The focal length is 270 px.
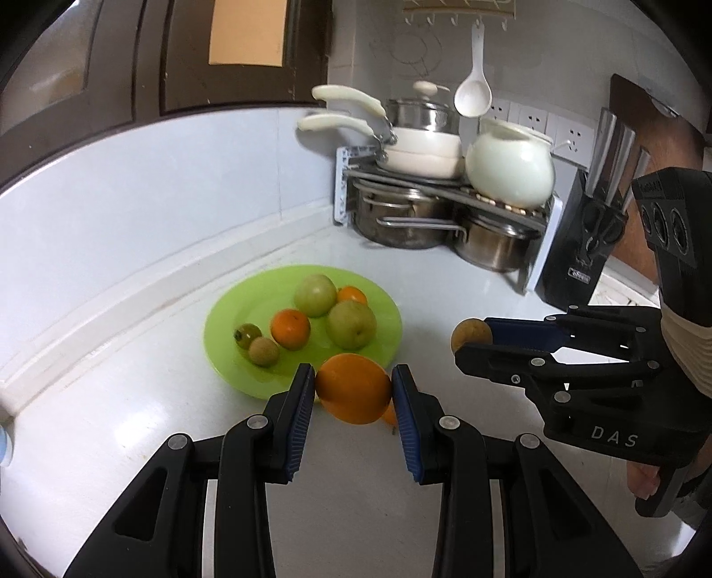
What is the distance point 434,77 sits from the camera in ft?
1.284

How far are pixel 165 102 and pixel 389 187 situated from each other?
15.27 inches

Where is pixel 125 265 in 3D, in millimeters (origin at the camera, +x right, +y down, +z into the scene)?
(-295, -47, 260)

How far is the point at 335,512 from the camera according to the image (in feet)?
0.500

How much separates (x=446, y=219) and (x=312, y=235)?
0.254 m

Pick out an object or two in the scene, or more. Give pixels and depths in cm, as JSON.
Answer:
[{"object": "white jar", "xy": [510, 171], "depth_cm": 31.0}, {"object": "green plate", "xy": [225, 326], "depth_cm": 27.9}, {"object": "black knife block", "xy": [579, 262], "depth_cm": 31.7}, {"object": "metal rack", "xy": [445, 192], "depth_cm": 38.7}]

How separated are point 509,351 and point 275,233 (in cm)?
41.4

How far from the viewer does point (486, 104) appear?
336 mm

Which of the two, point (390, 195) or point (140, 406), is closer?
point (140, 406)

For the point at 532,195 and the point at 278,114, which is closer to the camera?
the point at 532,195

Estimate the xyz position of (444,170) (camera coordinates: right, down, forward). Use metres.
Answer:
(0.155, -0.223, 0.407)

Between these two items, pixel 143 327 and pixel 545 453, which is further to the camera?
pixel 143 327

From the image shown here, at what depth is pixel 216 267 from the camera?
374 millimetres

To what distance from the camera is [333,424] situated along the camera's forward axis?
21.4 centimetres

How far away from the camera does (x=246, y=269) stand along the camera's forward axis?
16.01 inches

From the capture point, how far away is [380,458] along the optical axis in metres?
0.191

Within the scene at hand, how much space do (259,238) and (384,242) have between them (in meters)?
0.221

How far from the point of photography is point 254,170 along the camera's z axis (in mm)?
370
